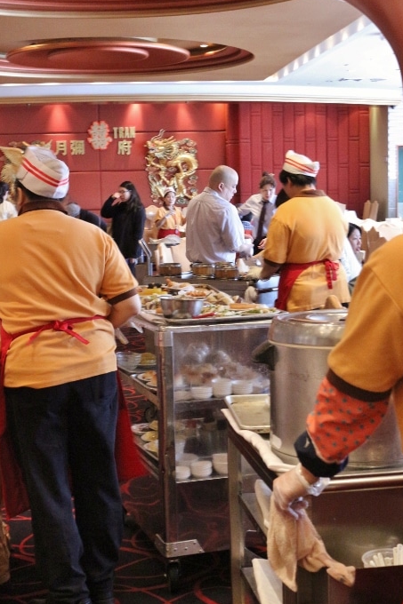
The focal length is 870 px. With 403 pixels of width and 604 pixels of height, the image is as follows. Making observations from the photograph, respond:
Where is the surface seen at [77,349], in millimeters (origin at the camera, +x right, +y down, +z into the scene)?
(-415, 160, 2921)

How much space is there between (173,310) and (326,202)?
1.50 meters

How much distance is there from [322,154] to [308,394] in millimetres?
15501

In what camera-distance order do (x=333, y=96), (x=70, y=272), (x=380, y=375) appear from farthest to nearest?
1. (x=333, y=96)
2. (x=70, y=272)
3. (x=380, y=375)

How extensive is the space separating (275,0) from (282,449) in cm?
687

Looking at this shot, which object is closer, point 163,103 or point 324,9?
point 324,9

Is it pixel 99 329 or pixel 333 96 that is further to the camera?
pixel 333 96

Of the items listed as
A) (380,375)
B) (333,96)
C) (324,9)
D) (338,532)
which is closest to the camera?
(380,375)

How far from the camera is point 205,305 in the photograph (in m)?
3.59

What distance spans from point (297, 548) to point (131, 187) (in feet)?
24.7

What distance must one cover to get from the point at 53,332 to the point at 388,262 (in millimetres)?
1802

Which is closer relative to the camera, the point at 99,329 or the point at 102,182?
the point at 99,329

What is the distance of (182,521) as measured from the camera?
3260mm

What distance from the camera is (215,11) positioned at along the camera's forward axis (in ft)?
27.2

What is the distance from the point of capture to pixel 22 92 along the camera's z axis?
14871 mm

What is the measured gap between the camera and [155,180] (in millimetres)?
16112

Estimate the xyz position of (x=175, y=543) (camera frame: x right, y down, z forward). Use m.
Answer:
(-0.10, 0.90, 3.23)

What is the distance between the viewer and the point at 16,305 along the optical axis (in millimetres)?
2916

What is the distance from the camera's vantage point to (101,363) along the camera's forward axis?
2.97 meters

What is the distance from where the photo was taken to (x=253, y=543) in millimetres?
3480

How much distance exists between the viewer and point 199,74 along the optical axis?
40.4 ft

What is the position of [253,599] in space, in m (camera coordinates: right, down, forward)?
(0.14, 0.78, 2.27)

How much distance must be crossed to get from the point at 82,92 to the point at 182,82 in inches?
69.2
